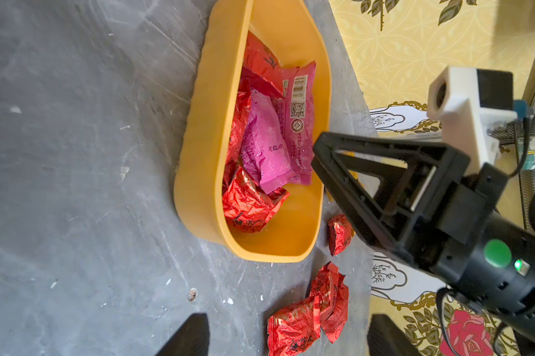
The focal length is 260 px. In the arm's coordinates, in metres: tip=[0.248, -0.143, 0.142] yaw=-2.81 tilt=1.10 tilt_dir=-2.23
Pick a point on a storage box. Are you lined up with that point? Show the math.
Storage box: at (200, 148)
Spot straight below the gripper: (99, 270)
Gap right in the picture ≈ 0.047 m
Gap up in the picture ≈ 0.077 m
Picture right, in the arm's axes = (cos(yaw), sin(yaw)) = (cos(-2.81), sin(-2.81)) = (-0.946, -0.326)
Picture up, in the arm's axes = (-sin(yaw), cos(yaw)) = (0.326, -0.946)
Move = gap right × picture right + gap up × picture up = 0.047 × (-0.946, -0.326) + 0.077 × (0.326, -0.946) = (-0.019, -0.088) m
Goal = tip + move = (0.248, -0.143) + (-0.019, -0.088) = (0.229, -0.231) m
Length of the move = √((-0.019)² + (-0.088)²) = 0.090 m
Lined up (within 0.02 m)? 0.090 ≥ 0.02, so no
